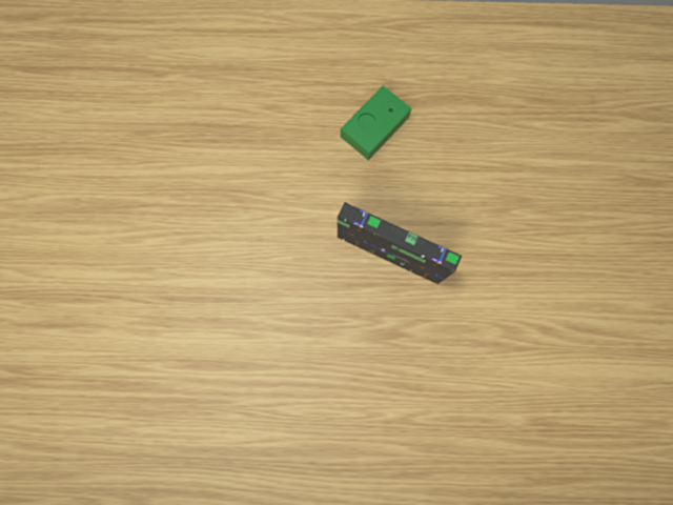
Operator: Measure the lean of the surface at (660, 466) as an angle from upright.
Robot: 90 degrees
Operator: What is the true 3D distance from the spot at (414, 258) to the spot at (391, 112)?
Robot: 162 mm
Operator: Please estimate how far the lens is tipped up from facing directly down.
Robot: 12 degrees
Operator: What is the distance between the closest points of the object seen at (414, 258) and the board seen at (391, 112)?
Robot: 71 mm
